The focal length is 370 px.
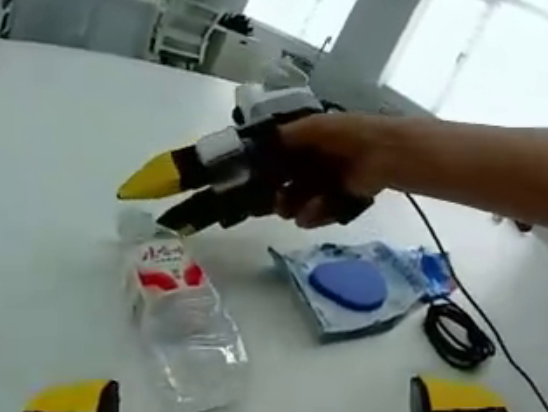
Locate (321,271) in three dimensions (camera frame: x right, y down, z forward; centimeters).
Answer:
(5.2, 7.1, 39.4)

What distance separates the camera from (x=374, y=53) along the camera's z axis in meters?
2.895

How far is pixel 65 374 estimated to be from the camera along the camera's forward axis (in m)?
0.183

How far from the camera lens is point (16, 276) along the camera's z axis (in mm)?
220

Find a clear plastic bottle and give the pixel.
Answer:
(182, 322)

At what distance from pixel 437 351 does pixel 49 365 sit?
39.2 cm

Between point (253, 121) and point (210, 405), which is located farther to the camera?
point (253, 121)

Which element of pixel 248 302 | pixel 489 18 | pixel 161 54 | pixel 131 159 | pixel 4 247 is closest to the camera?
pixel 4 247

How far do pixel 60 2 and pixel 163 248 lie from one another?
939 mm

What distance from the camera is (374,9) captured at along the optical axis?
113.07 inches

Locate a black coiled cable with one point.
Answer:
(456, 330)

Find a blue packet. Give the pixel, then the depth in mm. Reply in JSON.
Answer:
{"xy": [356, 281], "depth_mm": 401}

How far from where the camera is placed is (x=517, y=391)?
14.51 inches

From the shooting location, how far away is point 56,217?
0.959ft

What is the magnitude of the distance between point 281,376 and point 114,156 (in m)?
0.326

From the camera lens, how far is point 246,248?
15.31 inches

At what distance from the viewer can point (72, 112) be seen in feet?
1.561

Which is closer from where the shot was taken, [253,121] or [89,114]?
[253,121]

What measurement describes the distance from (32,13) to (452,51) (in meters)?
2.740

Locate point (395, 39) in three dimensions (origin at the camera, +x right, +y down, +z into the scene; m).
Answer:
(1.018, -1.402, 2.741)
